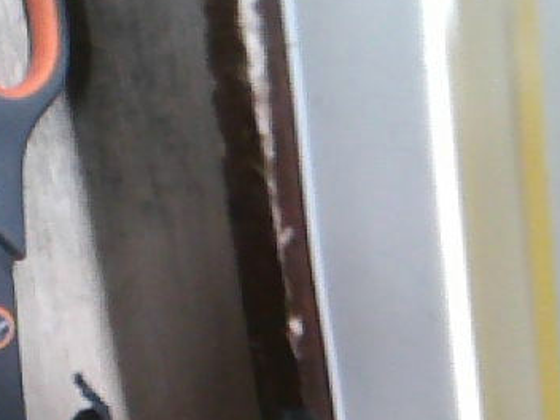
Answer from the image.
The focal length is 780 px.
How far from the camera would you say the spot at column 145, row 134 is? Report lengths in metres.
About 0.22 metres.
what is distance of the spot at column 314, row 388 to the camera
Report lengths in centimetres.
About 15 centimetres.
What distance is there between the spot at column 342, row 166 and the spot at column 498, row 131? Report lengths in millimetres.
About 26 millimetres.
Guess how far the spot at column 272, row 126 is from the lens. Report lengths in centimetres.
About 14 centimetres.
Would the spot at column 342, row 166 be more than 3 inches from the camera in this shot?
Yes.
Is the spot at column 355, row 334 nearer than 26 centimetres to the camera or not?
Yes.
